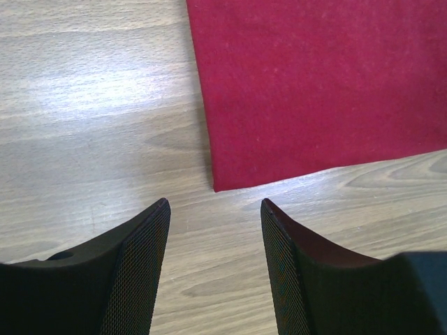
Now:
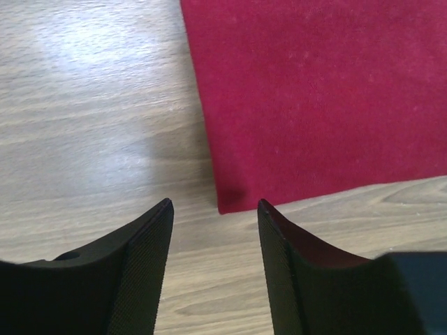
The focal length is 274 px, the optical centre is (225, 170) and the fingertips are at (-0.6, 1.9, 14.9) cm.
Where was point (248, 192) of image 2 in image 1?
[238, 175]
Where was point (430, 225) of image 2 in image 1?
[386, 207]
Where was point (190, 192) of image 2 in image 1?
[196, 177]
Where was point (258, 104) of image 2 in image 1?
[244, 102]
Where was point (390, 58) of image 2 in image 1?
[332, 74]
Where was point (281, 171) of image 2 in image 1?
[262, 156]
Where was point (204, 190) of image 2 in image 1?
[208, 175]
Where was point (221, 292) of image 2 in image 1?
[222, 272]
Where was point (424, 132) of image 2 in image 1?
[361, 125]
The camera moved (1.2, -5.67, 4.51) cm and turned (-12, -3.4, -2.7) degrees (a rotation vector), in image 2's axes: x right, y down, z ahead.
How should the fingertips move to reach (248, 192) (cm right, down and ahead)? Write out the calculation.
Same point in image 1: (238, 175)
Lens distortion: small
Corrected for the turn = (238, 175) rotated by (12, 3.4, 2.7) degrees = (256, 118)
Parallax in y = 118 − 192 = -74 px
Pixels from centre = 118 − 170 = -52 px
Depth = (focal length × move down − pixels from centre × move ahead) ÷ parallax = (274 × (-5.67) − (-52) × 4.51) ÷ (-74) = (-1553.58 − (-234.52)) ÷ (-74) = -1319.06 ÷ (-74) = 17.8 cm
Right of the camera = (x − centre x) × depth ÷ focal length = (248 − 225) × 17.8 ÷ 274 = 1.5 cm
Down from the camera = (y − centre y) × depth ÷ focal length = (192 − 170) × 17.8 ÷ 274 = 1.4 cm
Offset = (right, down, depth) − fingertips = (1.5, 1.4, 17.8) − (-0.6, 1.9, 14.9) = (2.1, -0.5, 2.9) cm
Would the fingertips close on that exact spot? no
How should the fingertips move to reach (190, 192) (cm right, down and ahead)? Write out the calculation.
Same point in image 1: (196, 177)
Lens distortion: small
Corrected for the turn = (196, 177) rotated by (12, 3.4, 2.7) degrees = (213, 118)
Parallax in y = 118 − 192 = -74 px
Pixels from centre = 118 − 170 = -52 px
Depth = (focal length × move down − pixels from centre × move ahead) ÷ parallax = (274 × (-5.67) − (-52) × 4.51) ÷ (-74) = (-1553.58 − (-234.52)) ÷ (-74) = -1319.06 ÷ (-74) = 17.8 cm
Right of the camera = (x − centre x) × depth ÷ focal length = (190 − 225) × 17.8 ÷ 274 = -2.3 cm
Down from the camera = (y − centre y) × depth ÷ focal length = (192 − 170) × 17.8 ÷ 274 = 1.4 cm
Offset = (right, down, depth) − fingertips = (-2.3, 1.4, 17.8) − (-0.6, 1.9, 14.9) = (-1.7, -0.5, 2.9) cm
Would the fingertips close on that exact spot? no
